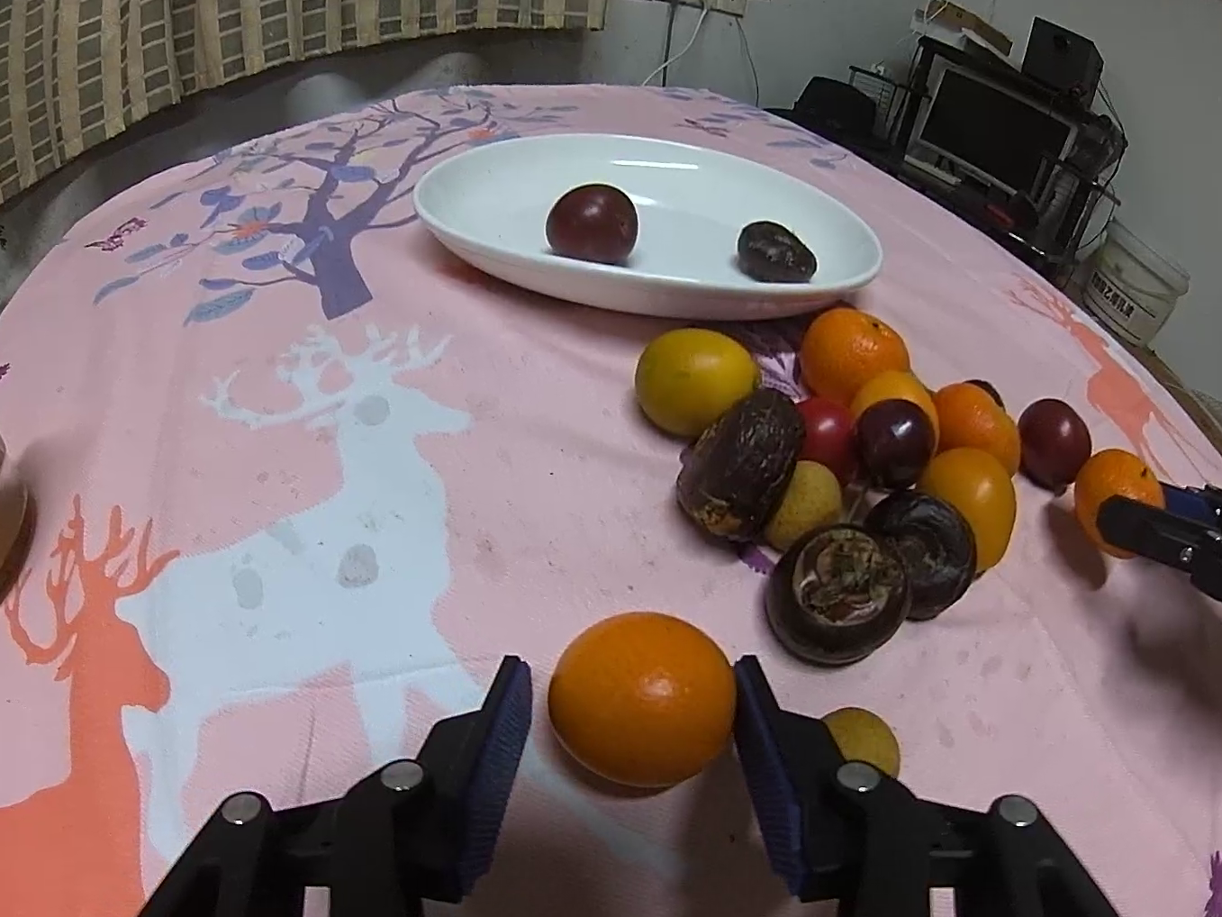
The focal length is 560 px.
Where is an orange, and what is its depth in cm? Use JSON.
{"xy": [643, 697], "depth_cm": 9.9}
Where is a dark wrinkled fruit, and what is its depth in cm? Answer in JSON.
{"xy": [776, 251], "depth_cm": 24.1}
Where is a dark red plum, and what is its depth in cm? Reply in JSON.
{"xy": [592, 224], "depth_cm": 21.5}
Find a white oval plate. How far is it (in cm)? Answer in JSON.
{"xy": [475, 213], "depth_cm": 26.9}
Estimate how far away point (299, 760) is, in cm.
10.9
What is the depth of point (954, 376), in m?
0.245
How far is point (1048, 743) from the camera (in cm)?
12.8
